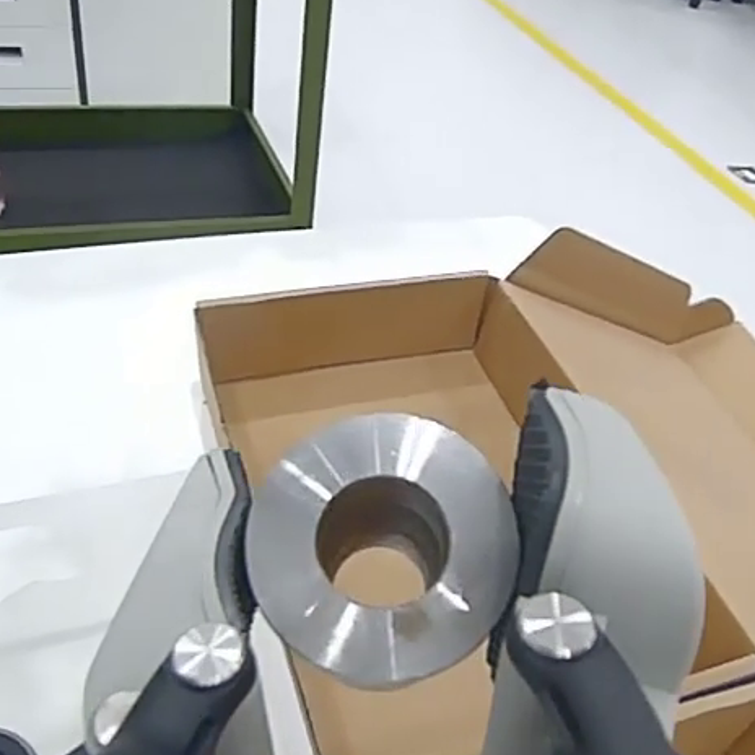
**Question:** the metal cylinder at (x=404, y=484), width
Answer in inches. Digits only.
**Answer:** 1.5

